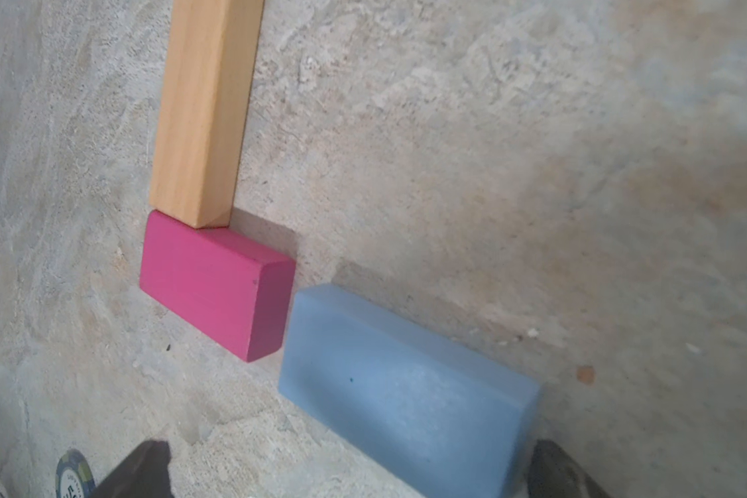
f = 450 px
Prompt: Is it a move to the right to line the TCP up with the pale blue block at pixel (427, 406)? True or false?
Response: true

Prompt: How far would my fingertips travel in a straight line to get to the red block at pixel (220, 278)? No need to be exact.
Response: about 6 cm

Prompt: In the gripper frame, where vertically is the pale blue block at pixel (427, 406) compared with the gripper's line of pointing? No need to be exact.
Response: up by 1 cm

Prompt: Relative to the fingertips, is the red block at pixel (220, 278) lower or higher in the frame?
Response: higher

